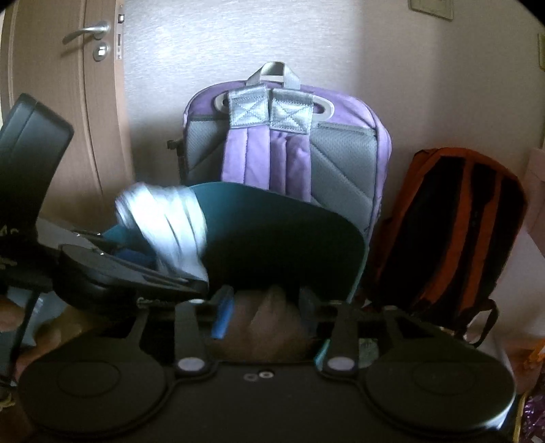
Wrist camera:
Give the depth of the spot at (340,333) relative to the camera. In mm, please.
Roughly 72 millimeters.

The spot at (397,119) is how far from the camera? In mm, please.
About 395 millimeters.

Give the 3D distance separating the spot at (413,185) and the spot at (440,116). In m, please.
Approximately 0.153 meters.

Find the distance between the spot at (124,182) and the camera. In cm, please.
Depth: 63.0 centimeters.

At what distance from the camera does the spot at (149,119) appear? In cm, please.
Around 60.3 centimeters.

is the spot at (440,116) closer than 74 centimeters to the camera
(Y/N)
Y.

